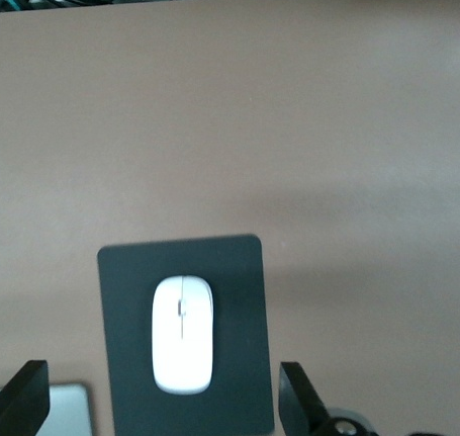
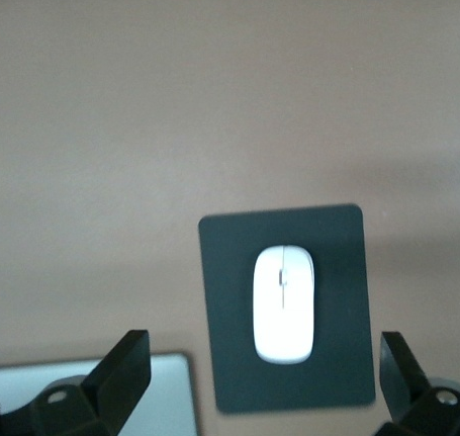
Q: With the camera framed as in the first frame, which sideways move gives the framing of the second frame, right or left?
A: left
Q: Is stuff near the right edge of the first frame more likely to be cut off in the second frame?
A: yes
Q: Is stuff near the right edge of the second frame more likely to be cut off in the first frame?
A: no
